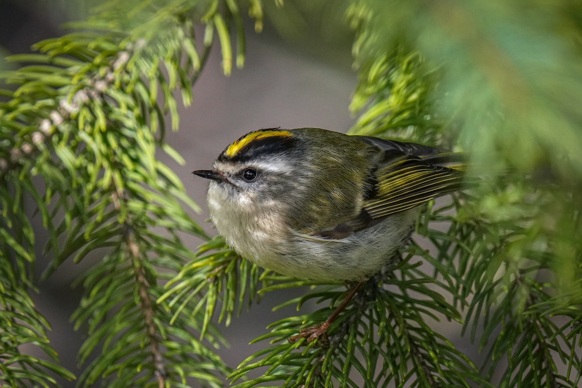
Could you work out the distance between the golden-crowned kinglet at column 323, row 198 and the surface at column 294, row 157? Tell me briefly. Straight line: 0.6 inches.
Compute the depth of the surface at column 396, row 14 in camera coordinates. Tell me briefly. I'd estimate 4.9 inches.
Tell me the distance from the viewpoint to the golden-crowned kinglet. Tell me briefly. Depth: 8.7 inches.
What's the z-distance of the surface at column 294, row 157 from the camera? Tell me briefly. Roughly 8.9 inches.
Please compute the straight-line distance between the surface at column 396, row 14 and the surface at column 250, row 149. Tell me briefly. About 4.0 inches.
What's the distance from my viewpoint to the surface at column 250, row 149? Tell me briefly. The depth is 8.6 inches.
